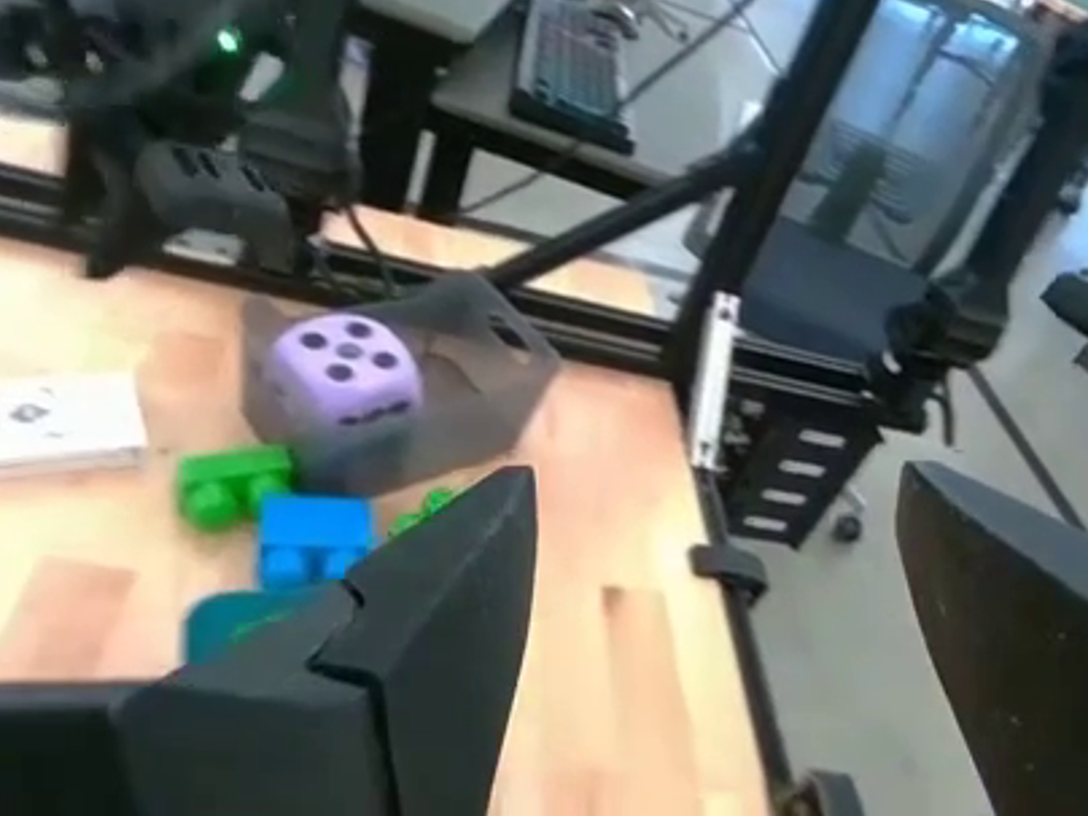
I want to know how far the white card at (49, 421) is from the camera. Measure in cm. 52.5
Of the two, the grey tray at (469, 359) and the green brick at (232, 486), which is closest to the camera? green brick
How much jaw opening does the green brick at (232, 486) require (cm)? 4.4
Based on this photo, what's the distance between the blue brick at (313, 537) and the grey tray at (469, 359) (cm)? 21.5
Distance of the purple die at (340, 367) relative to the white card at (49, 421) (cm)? 17.4
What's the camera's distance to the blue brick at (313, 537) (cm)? 50.4
